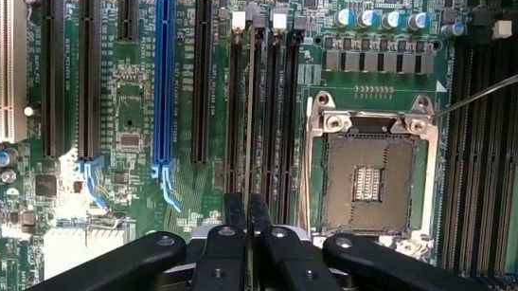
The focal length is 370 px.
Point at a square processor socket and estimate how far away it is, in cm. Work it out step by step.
Position in the image: (369, 168)
Edges: (327, 182), (410, 187)
Apparent size = sqrt((410 - 327)**2 + (187 - 182)**2) = 83 px
Real size ~ 4.8 cm
Depth = focal length * real size / apparent size = 370 * 4.8 / 83 = 21.4 cm
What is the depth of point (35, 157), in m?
0.208
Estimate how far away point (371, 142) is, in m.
0.208
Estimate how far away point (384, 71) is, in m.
0.201
